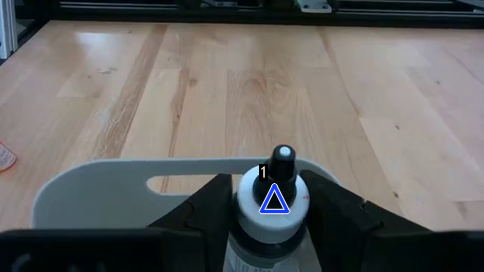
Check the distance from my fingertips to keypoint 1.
25 millimeters away.
